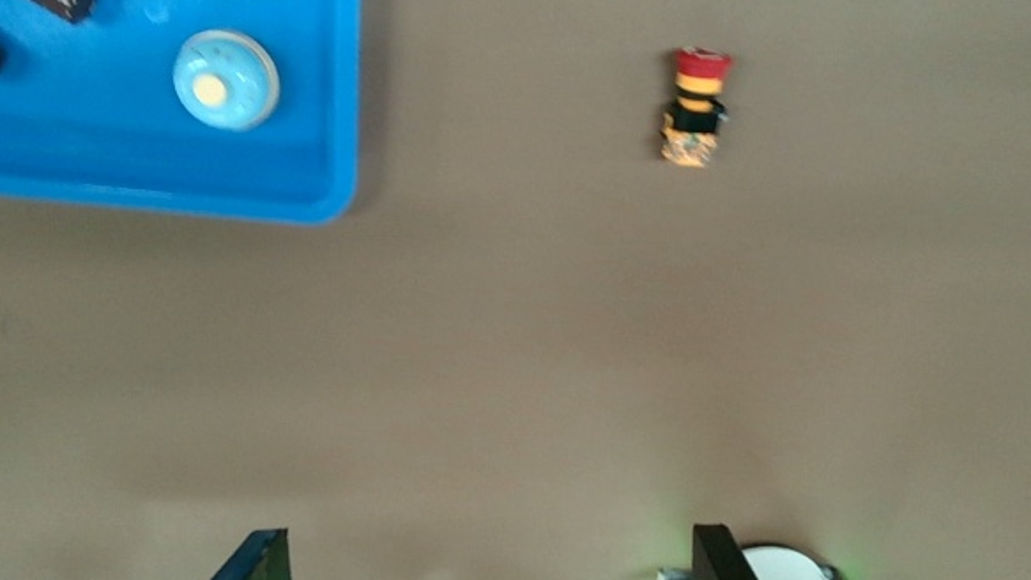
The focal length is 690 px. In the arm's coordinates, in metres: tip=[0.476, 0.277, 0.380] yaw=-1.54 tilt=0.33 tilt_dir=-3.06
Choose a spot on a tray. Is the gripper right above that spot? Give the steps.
Tray: pixel (343, 59)
Going straight down, the gripper lands at: (504, 148)
Gap right in the picture ≈ -0.103 m
Gap up in the picture ≈ 0.069 m
Picture right, in the arm's axes = (cos(yaw), sin(yaw)) = (cos(-1.54), sin(-1.54)) = (0.031, -1.000)
Picture up, in the arm's axes = (-sin(yaw), cos(yaw)) = (1.000, 0.031)
Move = gap right × picture right + gap up × picture up = -0.103 × (0.031, -1.000) + 0.069 × (1.000, 0.031) = (0.066, 0.105) m
Goal = tip + move = (0.476, 0.277) + (0.066, 0.105) = (0.542, 0.382) m
Distance to move = √(0.066² + 0.105²) = 0.124 m
Lined up (within 0.02 m)? 0.124 ≥ 0.02, so no
